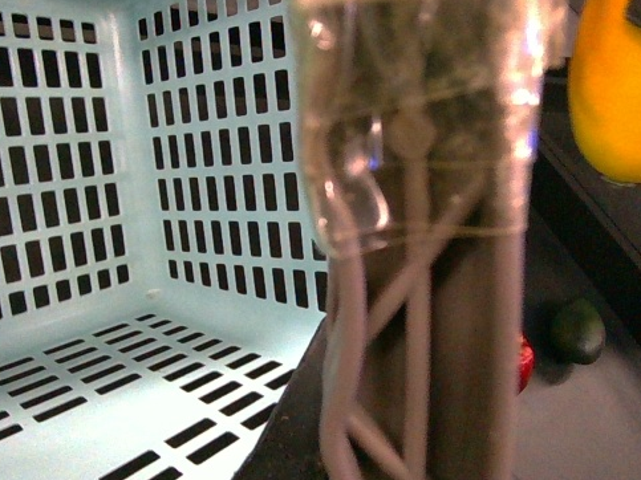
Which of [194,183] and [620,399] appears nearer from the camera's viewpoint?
[194,183]

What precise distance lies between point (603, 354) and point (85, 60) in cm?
74.1

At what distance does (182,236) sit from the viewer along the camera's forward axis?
344mm

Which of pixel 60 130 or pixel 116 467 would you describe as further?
pixel 60 130

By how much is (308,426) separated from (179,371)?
0.761 feet

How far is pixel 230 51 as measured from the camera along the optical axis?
11.80 inches

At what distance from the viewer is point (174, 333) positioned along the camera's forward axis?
311 millimetres

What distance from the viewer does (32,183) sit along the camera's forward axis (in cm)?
30.1

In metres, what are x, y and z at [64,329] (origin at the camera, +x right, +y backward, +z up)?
(-0.152, -0.307, -0.053)

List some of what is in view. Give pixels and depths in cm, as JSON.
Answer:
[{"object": "dark green fruit", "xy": [579, 332], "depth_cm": 70.6}]

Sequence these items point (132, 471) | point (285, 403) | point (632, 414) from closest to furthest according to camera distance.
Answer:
point (285, 403) < point (132, 471) < point (632, 414)

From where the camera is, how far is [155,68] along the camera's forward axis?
1.131ft

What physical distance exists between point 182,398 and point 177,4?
0.211 m

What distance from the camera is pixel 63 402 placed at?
0.858 ft

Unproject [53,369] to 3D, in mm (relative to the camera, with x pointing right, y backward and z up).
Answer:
(-139, -269, -67)

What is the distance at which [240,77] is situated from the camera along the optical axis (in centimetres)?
29.9

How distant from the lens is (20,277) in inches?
11.93

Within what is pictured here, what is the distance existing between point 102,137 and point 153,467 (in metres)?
0.201
